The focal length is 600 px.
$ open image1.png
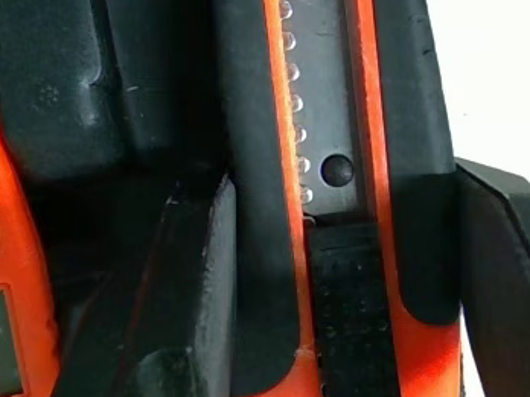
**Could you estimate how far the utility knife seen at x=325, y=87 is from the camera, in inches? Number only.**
3.8

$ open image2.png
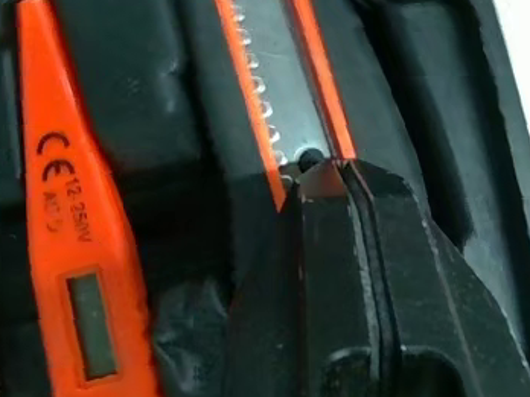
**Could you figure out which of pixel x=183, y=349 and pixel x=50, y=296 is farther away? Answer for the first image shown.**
pixel x=50, y=296

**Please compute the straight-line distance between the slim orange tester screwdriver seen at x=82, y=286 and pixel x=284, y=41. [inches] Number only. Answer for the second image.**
2.1

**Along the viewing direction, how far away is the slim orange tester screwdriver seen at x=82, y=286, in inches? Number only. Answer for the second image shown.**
4.0

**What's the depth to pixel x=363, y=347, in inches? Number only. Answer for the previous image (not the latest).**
3.7

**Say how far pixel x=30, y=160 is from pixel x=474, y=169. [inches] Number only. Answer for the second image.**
2.9

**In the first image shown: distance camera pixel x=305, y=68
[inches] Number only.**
3.8

